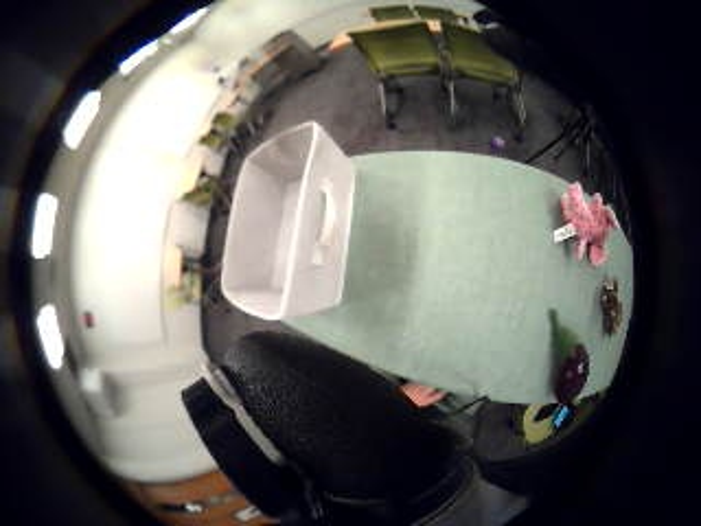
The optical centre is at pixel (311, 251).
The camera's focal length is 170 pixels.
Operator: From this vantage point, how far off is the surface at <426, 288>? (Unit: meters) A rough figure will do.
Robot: 0.26
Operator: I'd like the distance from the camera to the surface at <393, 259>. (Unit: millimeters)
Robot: 302
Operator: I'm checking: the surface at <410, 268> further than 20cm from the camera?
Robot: yes
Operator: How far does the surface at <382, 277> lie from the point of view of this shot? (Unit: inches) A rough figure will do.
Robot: 12
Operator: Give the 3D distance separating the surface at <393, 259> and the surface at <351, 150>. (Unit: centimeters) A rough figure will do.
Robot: 114
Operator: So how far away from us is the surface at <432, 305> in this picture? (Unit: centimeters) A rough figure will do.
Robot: 25
